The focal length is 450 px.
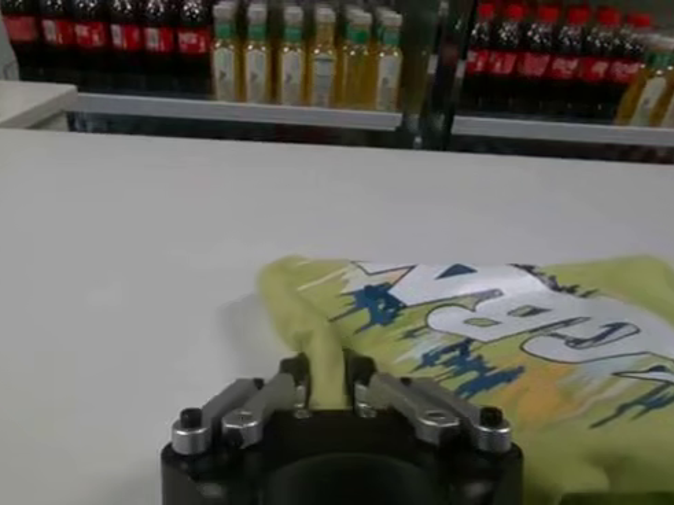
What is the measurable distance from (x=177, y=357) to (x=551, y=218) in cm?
36.8

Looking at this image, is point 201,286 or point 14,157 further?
point 14,157

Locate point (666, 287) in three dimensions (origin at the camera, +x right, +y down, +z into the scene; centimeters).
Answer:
(20.6, 2.2, 30.1)

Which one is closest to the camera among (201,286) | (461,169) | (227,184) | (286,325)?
(286,325)

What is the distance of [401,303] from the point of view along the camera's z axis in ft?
0.896

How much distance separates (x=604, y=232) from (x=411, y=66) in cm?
69.3

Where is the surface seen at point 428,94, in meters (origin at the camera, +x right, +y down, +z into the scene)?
(0.187, -0.326, 0.954)

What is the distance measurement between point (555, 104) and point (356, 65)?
48.6 centimetres

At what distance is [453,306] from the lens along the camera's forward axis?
27.4cm

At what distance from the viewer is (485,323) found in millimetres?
265

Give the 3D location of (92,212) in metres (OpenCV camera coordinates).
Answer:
(-0.201, -0.033, 0.356)

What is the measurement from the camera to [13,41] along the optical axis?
0.896 metres

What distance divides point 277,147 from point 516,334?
36.4cm

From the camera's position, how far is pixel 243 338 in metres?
0.251

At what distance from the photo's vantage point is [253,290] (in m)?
0.290

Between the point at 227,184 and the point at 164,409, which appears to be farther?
the point at 227,184

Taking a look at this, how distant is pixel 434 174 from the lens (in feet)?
1.676

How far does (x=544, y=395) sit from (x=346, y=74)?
91.4cm

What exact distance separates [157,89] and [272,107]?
0.857ft

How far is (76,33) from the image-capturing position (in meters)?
0.904

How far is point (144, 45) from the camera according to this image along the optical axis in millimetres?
934

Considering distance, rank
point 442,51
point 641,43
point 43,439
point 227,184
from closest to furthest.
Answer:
point 43,439 → point 227,184 → point 442,51 → point 641,43

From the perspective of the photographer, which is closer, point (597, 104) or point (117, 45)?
point (117, 45)
